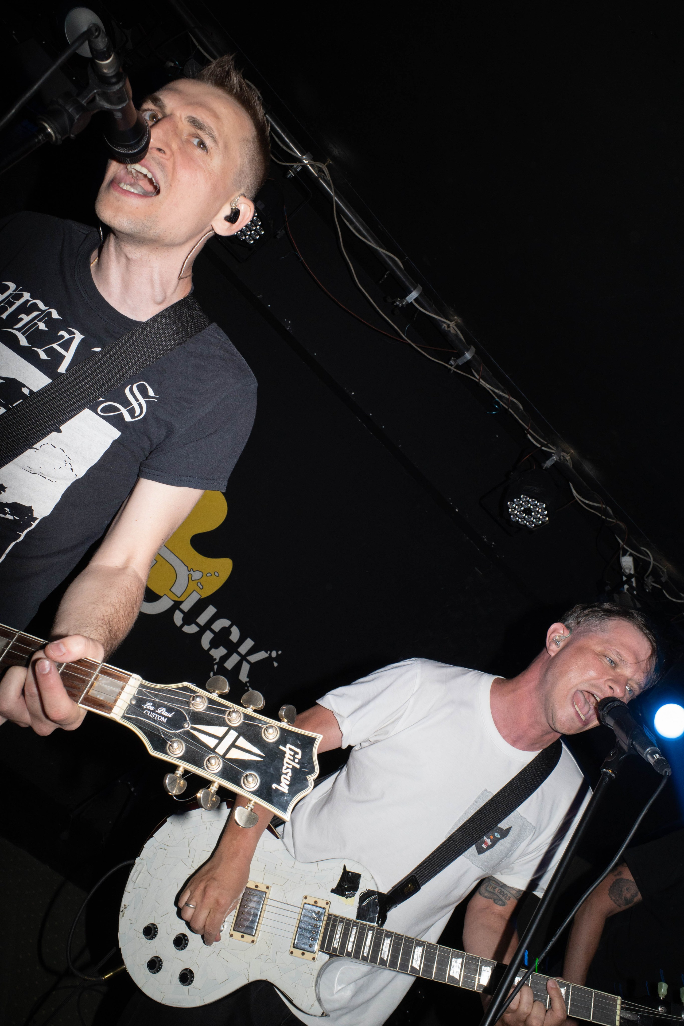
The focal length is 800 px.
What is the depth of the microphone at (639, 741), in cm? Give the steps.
Edge pixels: (606, 697), (663, 776)
True size across the line of sight ≈ 14.5 cm
Size in the image = √((663 − 606)² + (776 − 697)²) = 97 px
Distance = focal length × true size / size in the image = 800 × 14.5 / 97 = 119.6 cm
